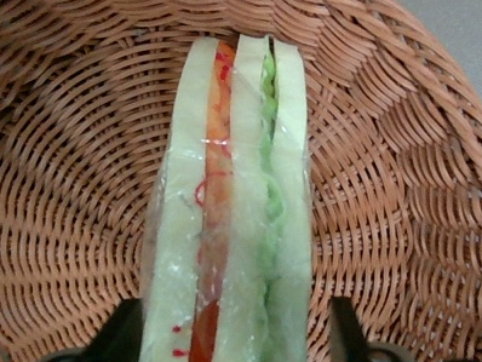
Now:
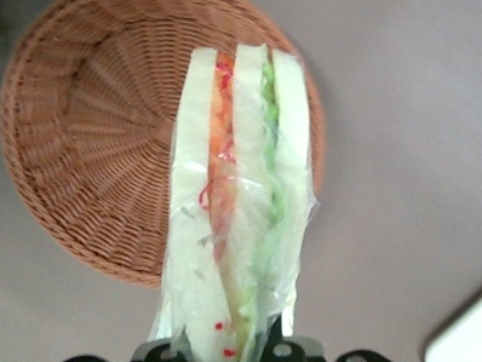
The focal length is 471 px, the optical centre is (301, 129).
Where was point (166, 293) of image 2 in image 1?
moved
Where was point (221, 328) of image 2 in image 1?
moved
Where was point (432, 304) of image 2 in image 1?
out of view
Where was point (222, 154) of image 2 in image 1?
moved
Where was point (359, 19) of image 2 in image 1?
out of view
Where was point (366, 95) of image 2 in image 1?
out of view
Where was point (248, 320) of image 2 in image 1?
moved
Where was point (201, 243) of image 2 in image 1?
moved
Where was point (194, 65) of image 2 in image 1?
moved
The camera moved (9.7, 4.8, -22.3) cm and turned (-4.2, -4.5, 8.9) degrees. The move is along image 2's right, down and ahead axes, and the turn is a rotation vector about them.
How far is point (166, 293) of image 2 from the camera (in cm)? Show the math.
Same point in image 1: it moved, so can't triangulate
Depth ≈ 13.4 cm
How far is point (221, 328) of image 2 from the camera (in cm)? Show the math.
Same point in image 1: it moved, so can't triangulate
Depth ≈ 12.7 cm
